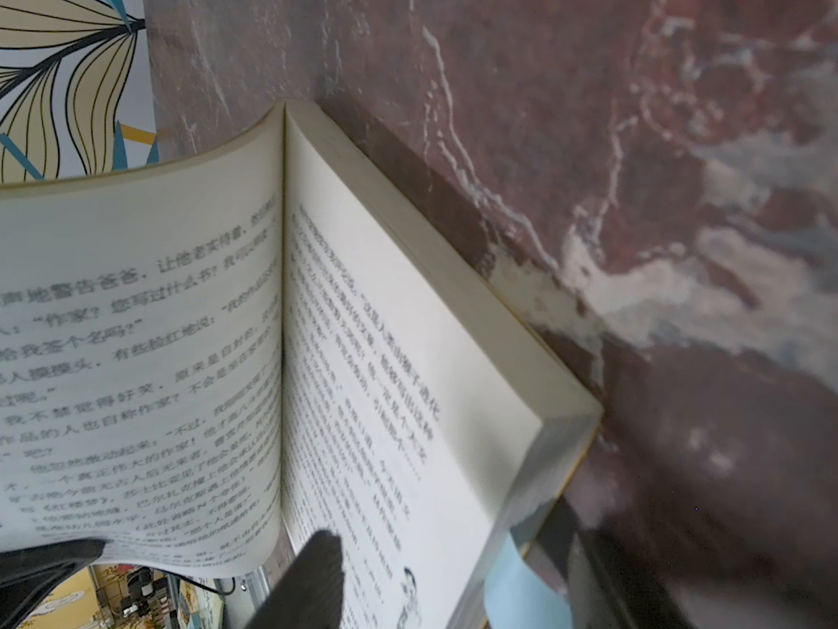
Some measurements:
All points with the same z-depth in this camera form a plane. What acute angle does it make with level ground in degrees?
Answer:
approx. 60 degrees
